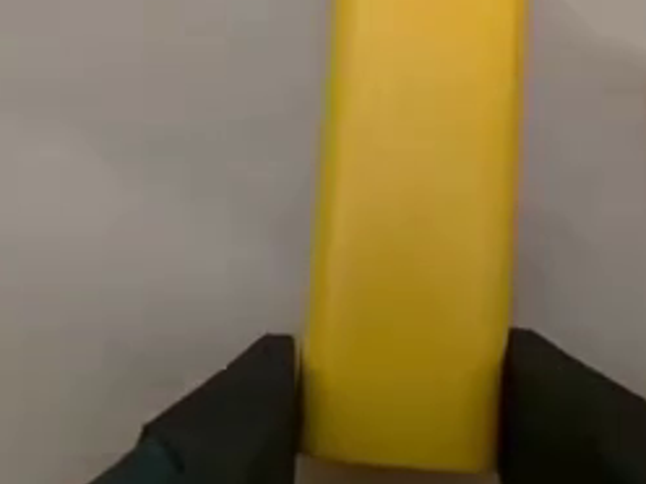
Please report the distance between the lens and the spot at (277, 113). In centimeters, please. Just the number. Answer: 12.2
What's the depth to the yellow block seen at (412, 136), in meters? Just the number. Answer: 0.088
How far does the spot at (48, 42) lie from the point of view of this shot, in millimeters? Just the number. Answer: 127
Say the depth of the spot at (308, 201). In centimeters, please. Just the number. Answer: 12.1
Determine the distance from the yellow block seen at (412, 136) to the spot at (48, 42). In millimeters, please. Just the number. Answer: 67
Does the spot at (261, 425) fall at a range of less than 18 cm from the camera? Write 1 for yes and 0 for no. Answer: 1
